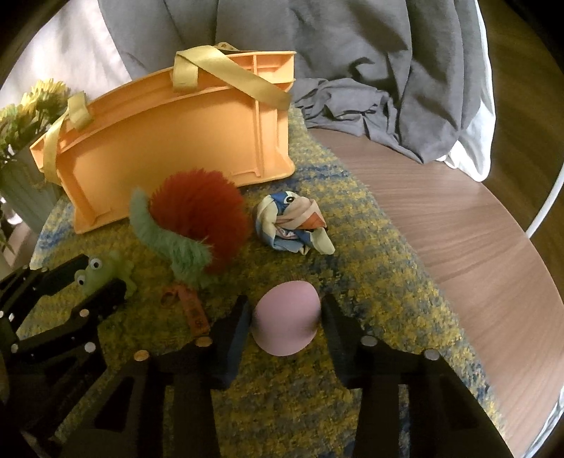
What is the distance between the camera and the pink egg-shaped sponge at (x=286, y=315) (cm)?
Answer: 10 centimeters or so.
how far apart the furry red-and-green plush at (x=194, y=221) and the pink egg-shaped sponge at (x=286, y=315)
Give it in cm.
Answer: Somewhere around 7 centimeters.
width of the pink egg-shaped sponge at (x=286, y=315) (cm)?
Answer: About 3 centimeters across.
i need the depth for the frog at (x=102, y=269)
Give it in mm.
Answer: Approximately 114 millimeters.
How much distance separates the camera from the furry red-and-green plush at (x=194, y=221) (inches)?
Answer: 5 inches from the camera.
